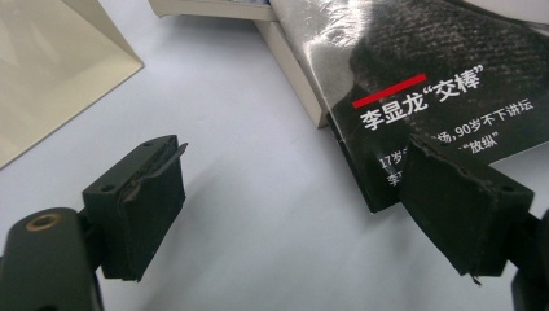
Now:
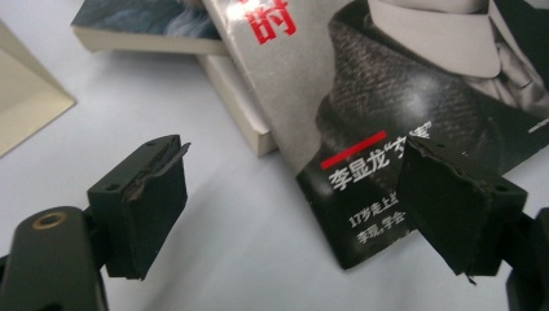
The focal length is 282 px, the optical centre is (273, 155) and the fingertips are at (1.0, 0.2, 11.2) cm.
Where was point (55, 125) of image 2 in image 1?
[124, 86]
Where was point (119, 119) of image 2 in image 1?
[183, 83]
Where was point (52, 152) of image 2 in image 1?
[121, 111]
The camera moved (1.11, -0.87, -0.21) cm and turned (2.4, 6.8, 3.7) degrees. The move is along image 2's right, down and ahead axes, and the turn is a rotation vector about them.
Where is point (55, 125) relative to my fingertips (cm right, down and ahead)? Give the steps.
In image 1: (124, 86)
Lens distortion: small
Corrected for the turn = (124, 86) rotated by (-2.4, -6.8, -3.7) degrees = (76, 105)
Shift in x = 76 − 55 = 21 px
Pixels from centre = 76 − 273 = -197 px
Depth = (focal length × move right − pixels from centre × move ahead) ÷ shift = (282 × 1.11 − (-197) × (-0.21)) ÷ 21 = (313.02 − 41.37) ÷ 21 = 271.65 ÷ 21 = 12.9 cm
Right of the camera ≈ -10.1 cm
Down from the camera ≈ -1.4 cm
From the fingertips = (right, down, depth) − fingertips = (-10.1, -1.4, 12.9) − (1.0, 0.2, 11.2) = (-11.1, -1.6, 1.7) cm
Would closing now pinch that exact spot? no
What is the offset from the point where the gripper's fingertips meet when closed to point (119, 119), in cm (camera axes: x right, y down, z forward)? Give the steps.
In image 1: (183, 83)
Lens distortion: small
Corrected for the turn = (183, 83) rotated by (-2.4, -6.8, -3.7) degrees = (141, 100)
Shift in x = 141 − 119 = 22 px
Pixels from centre = 141 − 273 = -132 px
Depth = (focal length × move right − pixels from centre × move ahead) ÷ shift = (282 × 1.11 − (-132) × (-0.21)) ÷ 22 = (313.02 − 27.72) ÷ 22 = 285.3 ÷ 22 = 13.0 cm
Right of the camera = (x − centre x) × depth ÷ focal length = (119 − 273) × 13.0 ÷ 282 = -7.1 cm
Down from the camera = (y − centre y) × depth ÷ focal length = (119 − 155) × 13.0 ÷ 282 = -1.7 cm
From the fingertips = (right, down, depth) − fingertips = (-7.1, -1.7, 13.0) − (1.0, 0.2, 11.2) = (-8.1, -1.9, 1.8) cm
Would closing now pinch that exact spot? no
